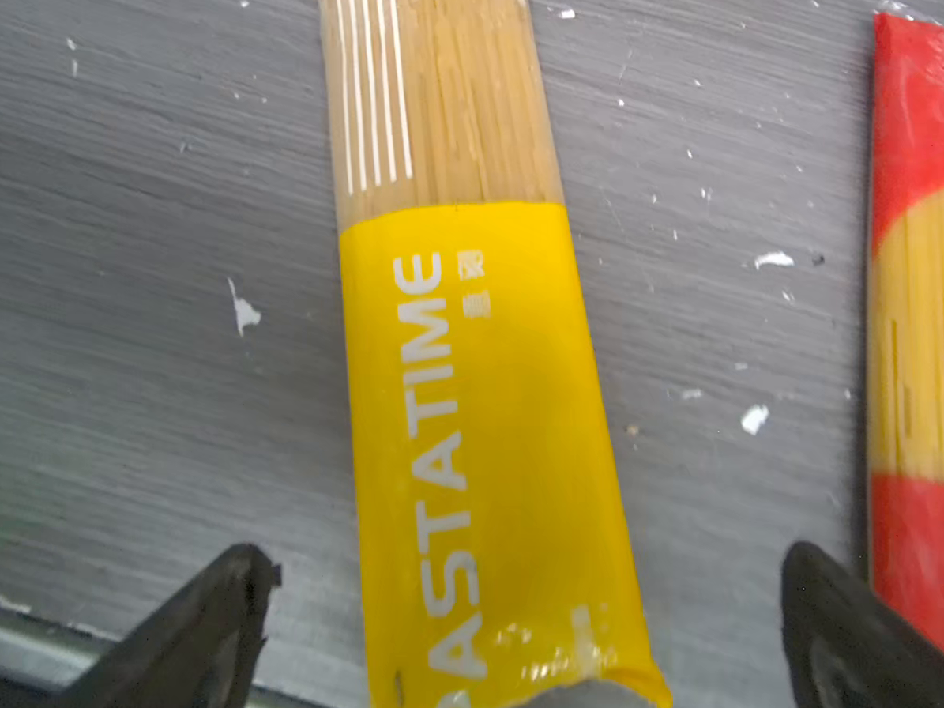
Quick sanity check: is the yellow pasta package seen at (504, 611) closer than 7 cm to the end effector tips?
Yes.
